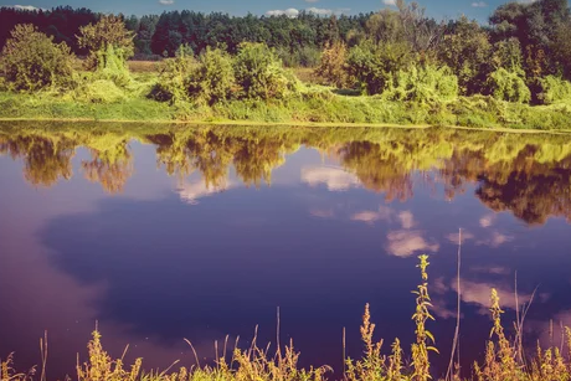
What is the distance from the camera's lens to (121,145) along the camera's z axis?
2012cm

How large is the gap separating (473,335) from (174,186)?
9336mm

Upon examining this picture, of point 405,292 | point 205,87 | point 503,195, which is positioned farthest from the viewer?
point 205,87

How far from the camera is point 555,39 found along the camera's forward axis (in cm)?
3680

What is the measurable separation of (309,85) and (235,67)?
7232 mm

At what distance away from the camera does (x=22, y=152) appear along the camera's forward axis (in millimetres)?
18485

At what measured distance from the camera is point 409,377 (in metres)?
4.21

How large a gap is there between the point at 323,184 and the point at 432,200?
3.12m

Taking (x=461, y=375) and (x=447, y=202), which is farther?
(x=447, y=202)

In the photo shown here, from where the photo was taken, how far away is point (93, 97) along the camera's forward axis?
28476 mm

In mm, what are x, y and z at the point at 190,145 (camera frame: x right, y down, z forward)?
(-3647, -1731, 20505)

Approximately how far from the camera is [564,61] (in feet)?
112

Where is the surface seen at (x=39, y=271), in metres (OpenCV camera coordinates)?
(-3.94, 1.29, 8.70)

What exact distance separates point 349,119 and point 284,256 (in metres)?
20.9

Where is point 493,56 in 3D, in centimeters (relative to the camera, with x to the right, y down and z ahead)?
(1382, -891, 3404)

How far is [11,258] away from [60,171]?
22.9ft

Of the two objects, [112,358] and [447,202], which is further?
[447,202]

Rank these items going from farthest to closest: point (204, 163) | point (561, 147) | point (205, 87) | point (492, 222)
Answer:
point (205, 87)
point (561, 147)
point (204, 163)
point (492, 222)

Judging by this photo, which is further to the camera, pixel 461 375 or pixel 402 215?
pixel 402 215

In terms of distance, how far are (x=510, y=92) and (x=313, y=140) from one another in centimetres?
1576

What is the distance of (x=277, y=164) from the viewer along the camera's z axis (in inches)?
692

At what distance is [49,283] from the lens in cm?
824

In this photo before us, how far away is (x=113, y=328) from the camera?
7.00 meters
